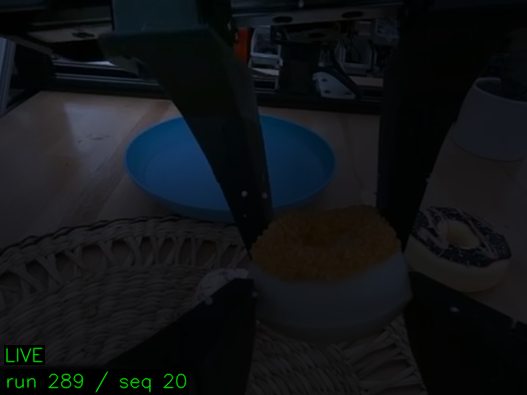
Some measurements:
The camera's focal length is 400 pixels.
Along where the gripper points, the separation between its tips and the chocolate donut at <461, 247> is 16.8 cm.
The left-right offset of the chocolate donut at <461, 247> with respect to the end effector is 11.0 cm to the right.
